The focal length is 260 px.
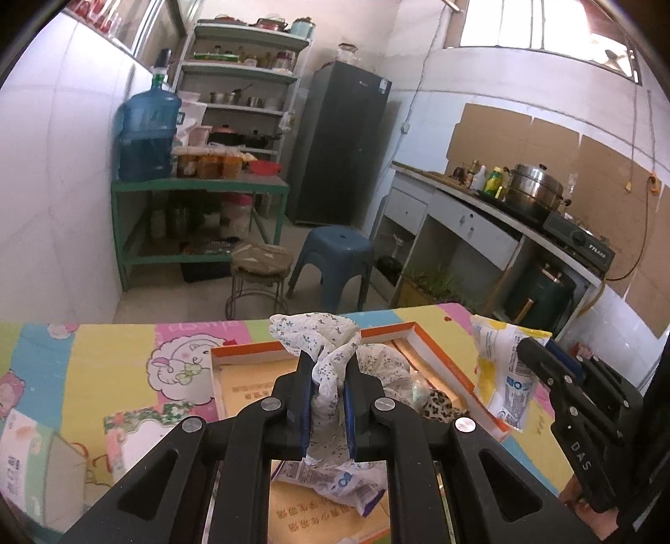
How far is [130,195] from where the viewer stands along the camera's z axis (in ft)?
3.348

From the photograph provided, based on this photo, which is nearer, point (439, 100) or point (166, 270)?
point (166, 270)

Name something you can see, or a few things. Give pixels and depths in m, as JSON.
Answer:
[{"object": "tray", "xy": [440, 359], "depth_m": 0.343}]

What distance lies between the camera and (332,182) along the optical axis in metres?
2.133

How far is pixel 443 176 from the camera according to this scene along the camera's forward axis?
1.361 m

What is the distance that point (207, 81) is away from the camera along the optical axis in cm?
150.7

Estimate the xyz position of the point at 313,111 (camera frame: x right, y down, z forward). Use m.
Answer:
(-0.148, -1.486, 1.826)

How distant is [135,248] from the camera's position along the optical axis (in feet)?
3.821

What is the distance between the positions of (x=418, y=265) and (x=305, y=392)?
1.332 m

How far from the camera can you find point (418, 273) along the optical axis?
52.73 inches

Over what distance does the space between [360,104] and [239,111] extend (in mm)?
1025

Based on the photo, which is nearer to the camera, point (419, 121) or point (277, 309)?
point (277, 309)

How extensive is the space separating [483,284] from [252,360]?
1.325 meters

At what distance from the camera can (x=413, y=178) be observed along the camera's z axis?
1.211 meters

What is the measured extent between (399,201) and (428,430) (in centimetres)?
140.4

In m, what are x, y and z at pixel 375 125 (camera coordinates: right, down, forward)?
(0.396, -1.404, 1.917)

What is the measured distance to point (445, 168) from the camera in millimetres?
1603

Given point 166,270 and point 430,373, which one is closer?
point 430,373
